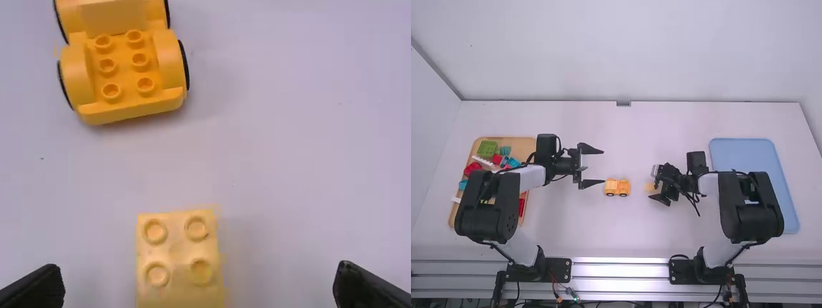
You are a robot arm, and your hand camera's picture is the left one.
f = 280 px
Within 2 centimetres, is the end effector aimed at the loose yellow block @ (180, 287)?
yes

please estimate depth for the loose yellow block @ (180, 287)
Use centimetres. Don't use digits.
ten centimetres

